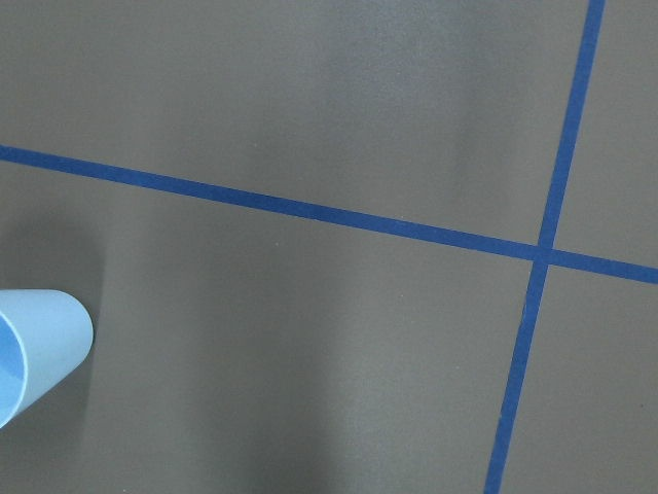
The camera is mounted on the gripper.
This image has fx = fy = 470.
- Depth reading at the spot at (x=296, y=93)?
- 31 cm
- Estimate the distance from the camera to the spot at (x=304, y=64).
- 30 cm
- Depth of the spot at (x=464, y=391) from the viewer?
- 31 cm
